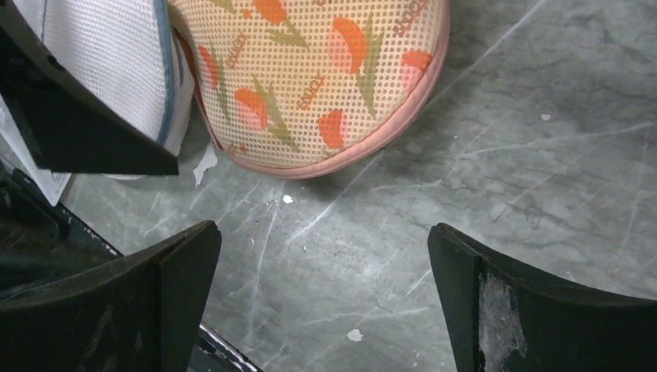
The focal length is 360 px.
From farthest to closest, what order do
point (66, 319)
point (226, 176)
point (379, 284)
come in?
point (226, 176) > point (379, 284) > point (66, 319)

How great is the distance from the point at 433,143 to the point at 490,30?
7.1 centimetres

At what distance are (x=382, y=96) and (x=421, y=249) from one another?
9.9 centimetres

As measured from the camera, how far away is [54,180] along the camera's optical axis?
37.9 cm

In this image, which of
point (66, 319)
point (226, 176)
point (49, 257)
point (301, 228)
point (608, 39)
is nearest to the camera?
point (66, 319)

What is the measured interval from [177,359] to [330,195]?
153 millimetres

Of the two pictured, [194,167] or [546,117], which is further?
[194,167]

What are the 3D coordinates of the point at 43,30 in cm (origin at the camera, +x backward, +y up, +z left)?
(-30.2, 13.0, 23.9)

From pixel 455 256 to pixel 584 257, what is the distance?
0.122m

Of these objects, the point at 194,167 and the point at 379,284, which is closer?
the point at 379,284

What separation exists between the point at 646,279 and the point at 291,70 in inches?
8.52

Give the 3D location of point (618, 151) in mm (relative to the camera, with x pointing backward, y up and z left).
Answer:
(-178, 18, -149)

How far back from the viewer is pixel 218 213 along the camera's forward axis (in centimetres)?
29.2

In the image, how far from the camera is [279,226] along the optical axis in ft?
0.878

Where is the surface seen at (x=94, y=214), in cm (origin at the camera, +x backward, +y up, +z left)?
(-36.0, -2.9, 23.4)

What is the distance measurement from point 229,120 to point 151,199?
14.6 cm

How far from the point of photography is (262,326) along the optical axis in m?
0.279

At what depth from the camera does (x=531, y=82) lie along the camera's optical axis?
194 mm

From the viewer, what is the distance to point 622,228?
0.179 m

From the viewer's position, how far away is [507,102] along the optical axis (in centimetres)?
19.9

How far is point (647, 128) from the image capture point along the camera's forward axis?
17.3 cm

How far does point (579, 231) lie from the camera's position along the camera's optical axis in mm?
187

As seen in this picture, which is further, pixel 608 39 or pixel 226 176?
pixel 226 176
